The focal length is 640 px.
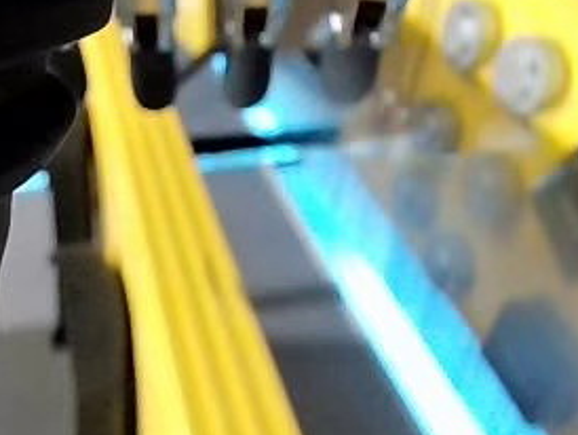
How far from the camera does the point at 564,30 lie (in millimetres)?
666

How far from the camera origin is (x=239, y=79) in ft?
0.634

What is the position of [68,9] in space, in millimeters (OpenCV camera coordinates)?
(-22, -21, 59)

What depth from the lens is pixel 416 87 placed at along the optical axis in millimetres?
866

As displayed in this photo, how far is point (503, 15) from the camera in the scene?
729 mm

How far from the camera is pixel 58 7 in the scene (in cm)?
5.8

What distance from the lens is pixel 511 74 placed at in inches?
28.75

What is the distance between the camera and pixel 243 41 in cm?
18.0

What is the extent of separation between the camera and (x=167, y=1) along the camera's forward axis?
149mm

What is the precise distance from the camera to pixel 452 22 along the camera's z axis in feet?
2.605

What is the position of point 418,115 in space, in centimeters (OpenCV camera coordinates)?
(16.5, -13.5, 87.4)

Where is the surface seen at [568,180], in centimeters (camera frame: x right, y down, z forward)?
(26.5, -3.8, 68.2)
